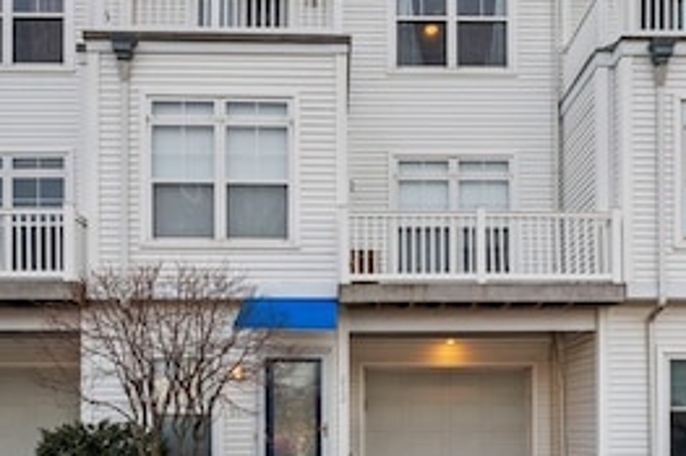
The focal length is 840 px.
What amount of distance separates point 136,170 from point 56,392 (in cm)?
424

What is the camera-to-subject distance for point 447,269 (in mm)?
11634

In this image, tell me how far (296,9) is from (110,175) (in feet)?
12.4

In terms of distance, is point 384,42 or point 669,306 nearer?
point 669,306

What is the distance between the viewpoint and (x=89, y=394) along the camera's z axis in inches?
453

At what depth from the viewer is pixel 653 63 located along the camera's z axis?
40.0ft

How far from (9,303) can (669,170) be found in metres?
9.41

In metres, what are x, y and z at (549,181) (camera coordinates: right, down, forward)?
(3.48, -0.75, 14.30)

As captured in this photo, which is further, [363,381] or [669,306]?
[363,381]

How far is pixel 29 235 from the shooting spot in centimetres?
1174

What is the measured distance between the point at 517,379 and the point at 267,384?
15.7ft

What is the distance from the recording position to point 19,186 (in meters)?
14.5

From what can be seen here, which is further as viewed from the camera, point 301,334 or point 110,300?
point 301,334

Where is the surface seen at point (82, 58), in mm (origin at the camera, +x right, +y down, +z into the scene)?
(-4078, -2583, 13875)

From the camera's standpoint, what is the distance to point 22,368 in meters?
13.9

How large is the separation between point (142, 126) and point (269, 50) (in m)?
2.11

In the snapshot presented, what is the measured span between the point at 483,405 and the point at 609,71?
574cm

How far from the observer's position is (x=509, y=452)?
14.0 meters

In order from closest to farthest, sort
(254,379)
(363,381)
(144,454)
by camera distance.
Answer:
(144,454) < (254,379) < (363,381)

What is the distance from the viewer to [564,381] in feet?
44.3

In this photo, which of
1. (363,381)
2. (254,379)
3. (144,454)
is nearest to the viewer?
(144,454)

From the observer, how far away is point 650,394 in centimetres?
1164

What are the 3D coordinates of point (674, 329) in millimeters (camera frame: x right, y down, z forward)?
(4762, 1467, 11833)
